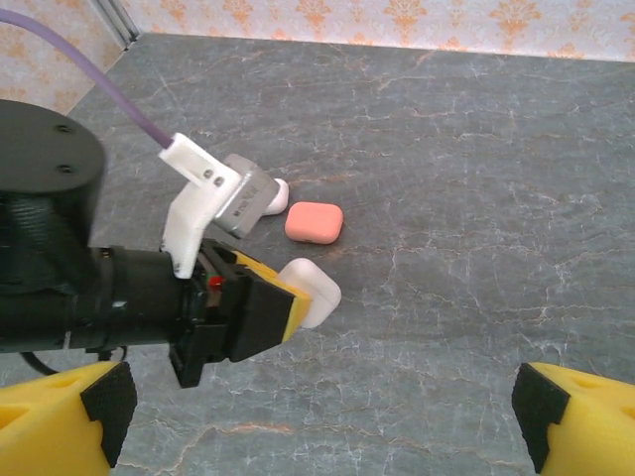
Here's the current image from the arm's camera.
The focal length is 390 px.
estimated 3D distance, pixel column 109, row 406 to pixel column 90, row 456	0.010 meters
estimated 3D distance, pixel column 303, row 242 to pixel column 202, row 431	0.201 meters
lens-to-pixel column 90, row 456 distance	0.077 meters
distance camera to pixel column 208, row 182	0.219 meters
camera depth of pixel column 300, row 237	0.405 meters
camera range to pixel column 109, row 406	0.084 meters
